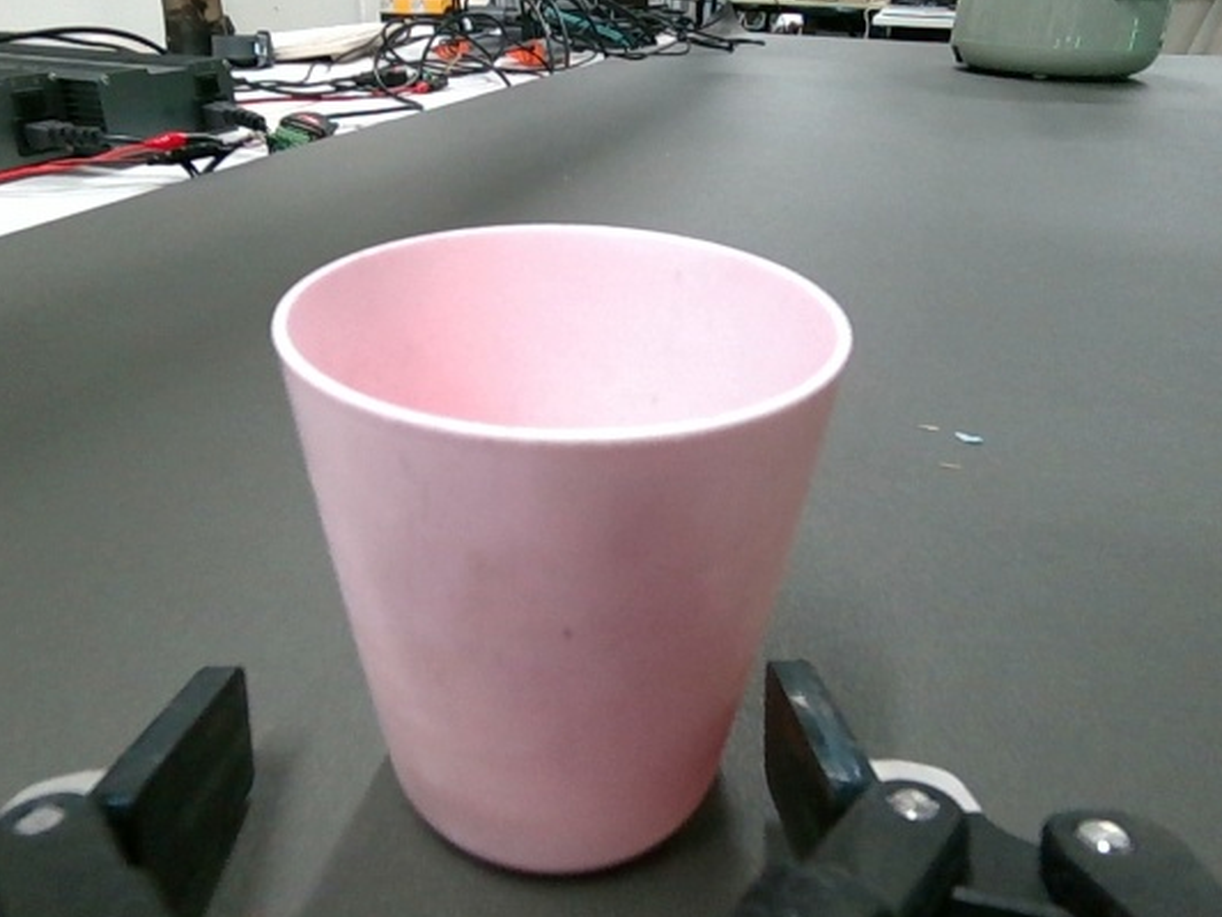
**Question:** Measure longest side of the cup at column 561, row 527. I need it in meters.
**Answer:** Around 0.098m

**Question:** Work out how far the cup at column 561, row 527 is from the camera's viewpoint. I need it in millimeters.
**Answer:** Around 94mm

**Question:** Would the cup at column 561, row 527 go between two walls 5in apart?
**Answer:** Yes

